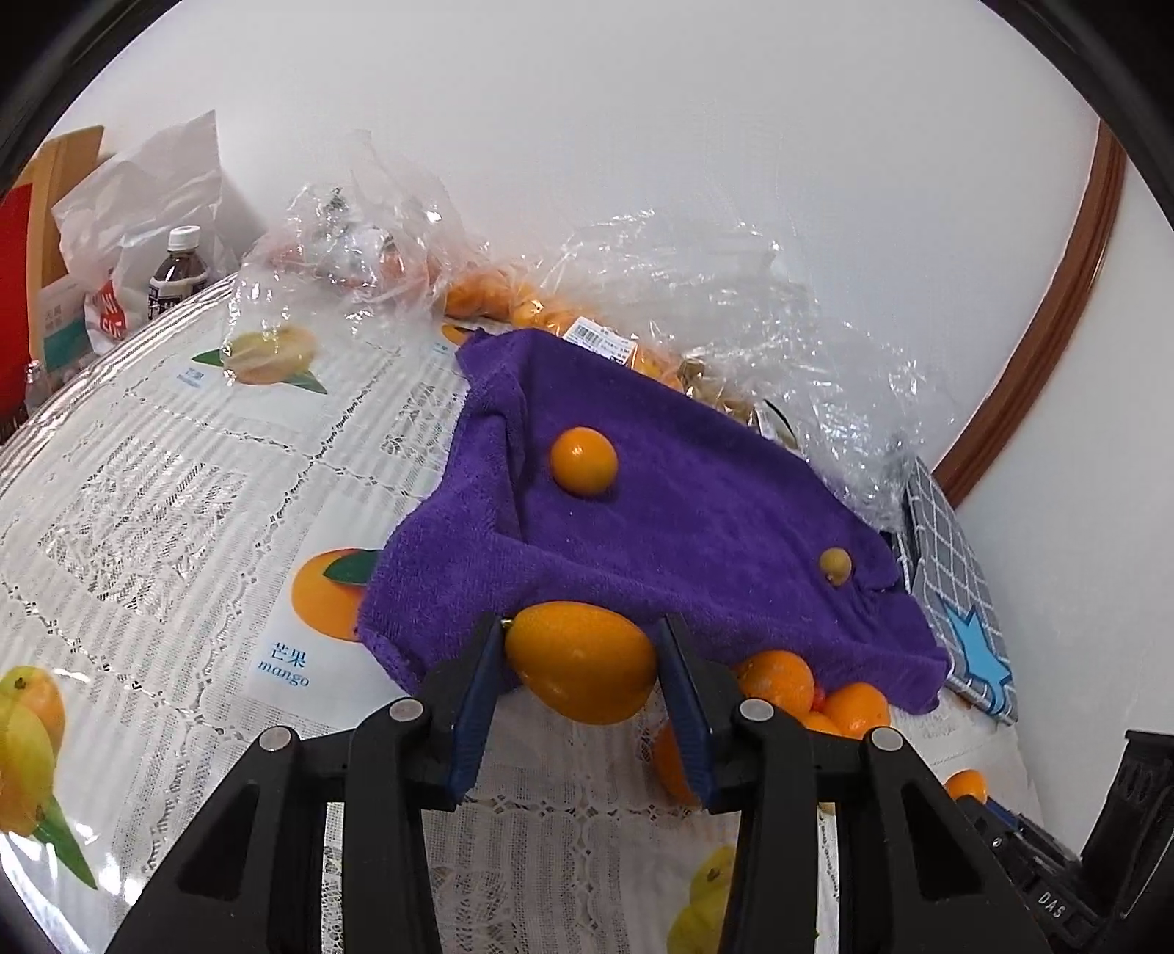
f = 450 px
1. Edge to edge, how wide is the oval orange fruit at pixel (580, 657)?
about 4.0 centimetres
